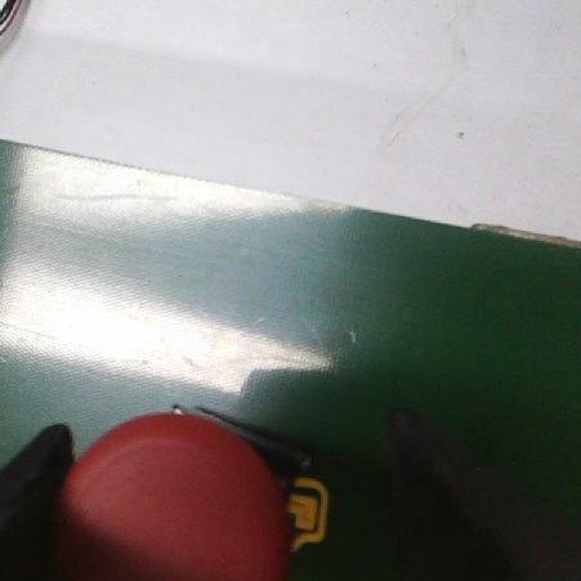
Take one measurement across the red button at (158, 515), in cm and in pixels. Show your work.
True size ≈ 3.5 cm
Edges: (58, 515), (287, 515)
Size in pixels = 287 - 58 = 229 px
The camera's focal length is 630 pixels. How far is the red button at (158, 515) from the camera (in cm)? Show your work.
Depth = focal length * true size / size in pixels = 630 * 3.5 / 229 = 9.6 cm
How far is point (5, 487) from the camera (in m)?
0.089
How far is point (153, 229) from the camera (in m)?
0.183
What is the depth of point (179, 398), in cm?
17.5
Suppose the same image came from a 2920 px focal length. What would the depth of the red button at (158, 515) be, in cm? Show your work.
Depth = focal length * true size / size in pixels = 2920 * 3.5 / 229 = 44.6 cm
